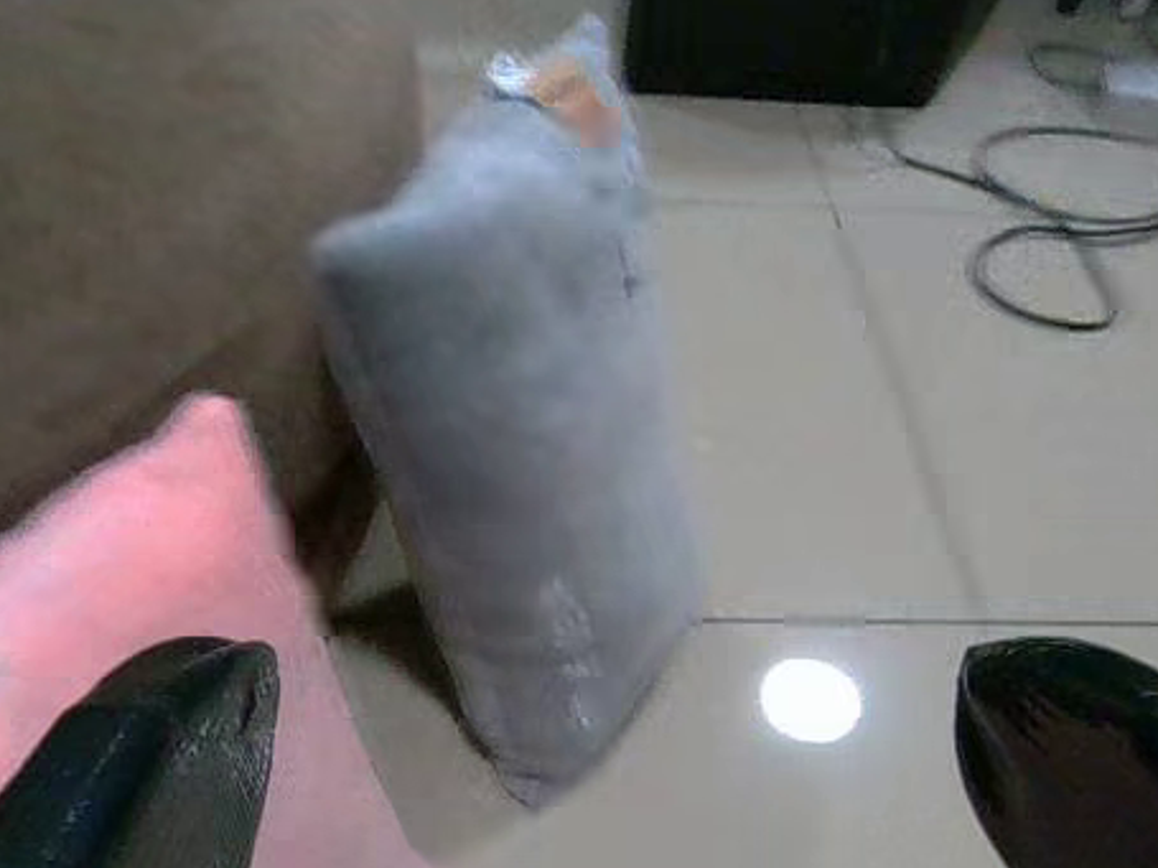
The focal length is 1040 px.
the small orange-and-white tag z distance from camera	52 cm.
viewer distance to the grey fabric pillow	50 cm.
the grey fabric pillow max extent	40 cm.
